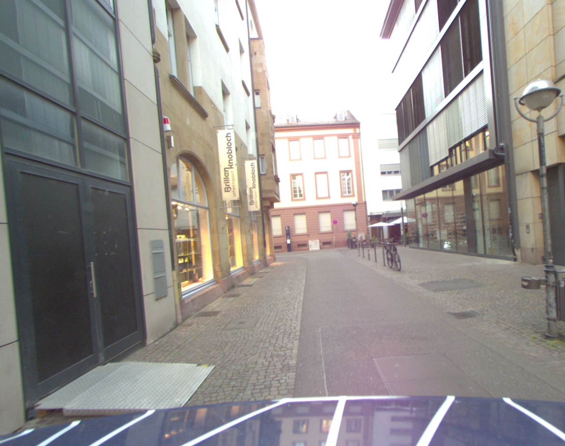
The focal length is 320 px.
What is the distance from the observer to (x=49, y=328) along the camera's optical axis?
3.66m

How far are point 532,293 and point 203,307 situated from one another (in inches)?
268

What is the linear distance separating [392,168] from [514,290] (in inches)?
1155

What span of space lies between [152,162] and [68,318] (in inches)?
118

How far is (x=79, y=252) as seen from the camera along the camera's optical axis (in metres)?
4.15

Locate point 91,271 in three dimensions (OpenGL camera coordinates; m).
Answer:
(-2.24, -0.60, -4.39)

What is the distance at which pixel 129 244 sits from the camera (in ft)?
16.8

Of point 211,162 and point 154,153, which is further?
point 211,162

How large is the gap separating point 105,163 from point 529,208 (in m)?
11.4

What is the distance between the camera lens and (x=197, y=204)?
9782 mm

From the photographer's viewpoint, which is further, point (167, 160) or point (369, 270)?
point (369, 270)

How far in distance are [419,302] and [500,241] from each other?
8.16 meters

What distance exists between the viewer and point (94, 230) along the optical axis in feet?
14.7

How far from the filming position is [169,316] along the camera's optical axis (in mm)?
6001

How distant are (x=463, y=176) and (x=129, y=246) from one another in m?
13.4

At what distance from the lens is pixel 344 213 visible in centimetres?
3491

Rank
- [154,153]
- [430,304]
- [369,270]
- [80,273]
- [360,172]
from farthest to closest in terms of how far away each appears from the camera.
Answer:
[360,172] > [369,270] > [430,304] > [154,153] > [80,273]

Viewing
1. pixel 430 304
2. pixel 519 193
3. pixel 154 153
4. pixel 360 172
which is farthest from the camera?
pixel 360 172

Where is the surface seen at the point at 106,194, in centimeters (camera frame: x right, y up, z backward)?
(-222, 36, -475)

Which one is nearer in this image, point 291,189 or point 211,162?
point 211,162

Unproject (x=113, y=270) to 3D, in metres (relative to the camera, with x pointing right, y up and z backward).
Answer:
(-2.16, -0.65, -4.75)

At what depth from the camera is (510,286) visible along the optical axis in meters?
7.43

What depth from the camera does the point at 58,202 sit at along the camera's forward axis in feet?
12.9
